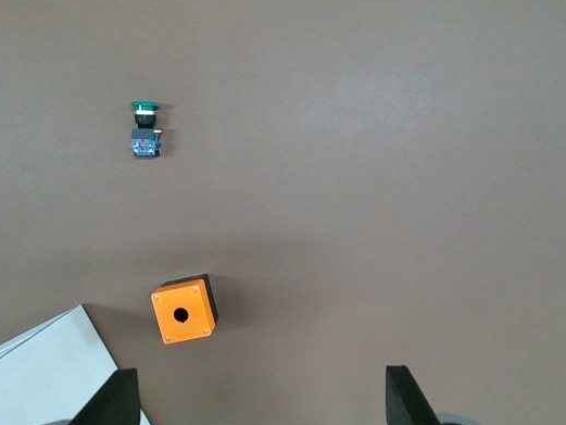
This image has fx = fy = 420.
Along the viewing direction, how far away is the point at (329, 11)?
~60.2 centimeters.
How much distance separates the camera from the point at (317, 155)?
~62.8 centimeters.
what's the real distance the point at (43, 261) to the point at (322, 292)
~44.1 centimeters.
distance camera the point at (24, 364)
~50.1 centimeters.
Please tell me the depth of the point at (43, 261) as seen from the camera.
~66.5 centimeters.
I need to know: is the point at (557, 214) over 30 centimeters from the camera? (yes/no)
Yes.
